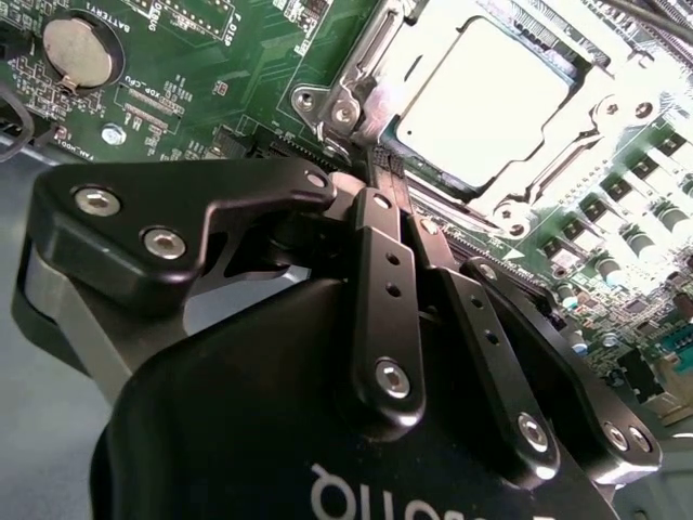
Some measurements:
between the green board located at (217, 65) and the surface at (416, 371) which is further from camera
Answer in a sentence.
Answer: Between the green board located at (217, 65) and the surface at (416, 371), the object deeper in the scene is the green board located at (217, 65).
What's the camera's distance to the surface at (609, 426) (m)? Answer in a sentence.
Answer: The camera is separated from the surface at (609, 426) by 0.089 m.
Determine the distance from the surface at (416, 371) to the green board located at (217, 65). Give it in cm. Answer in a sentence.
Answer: distance from the surface at (416, 371) to the green board located at (217, 65) is roughly 11.3 cm
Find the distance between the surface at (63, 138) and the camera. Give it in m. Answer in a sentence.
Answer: The distance from the camera to the surface at (63, 138) is 0.152 m.
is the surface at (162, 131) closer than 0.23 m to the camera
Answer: Yes.
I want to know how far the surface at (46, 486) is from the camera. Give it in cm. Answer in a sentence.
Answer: From the lens, the surface at (46, 486) is about 23.4 cm away.
